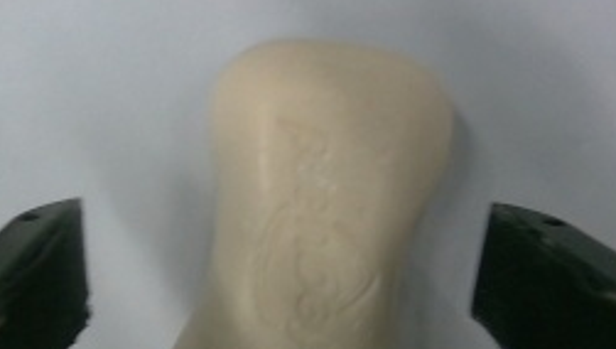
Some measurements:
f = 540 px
Compute the depth of the cream soap bar at (315, 271) in camera coordinates. I need it in inches. Number only.
4.0
Compute the depth of the spot at (67, 141) in camera coordinates. I need it in inches. Number only.
5.2
Compute the depth of the spot at (239, 237) in camera coordinates. I need it in inches. Number only.
4.2
Compute the depth of the spot at (62, 298) in camera coordinates. I need it in inches. Number only.
3.2
Compute the depth of the spot at (150, 13) in camera coordinates. I need it in inches. Number only.
5.4
Compute the depth of the spot at (310, 303) in camera coordinates. I need it in inches. Number only.
4.0
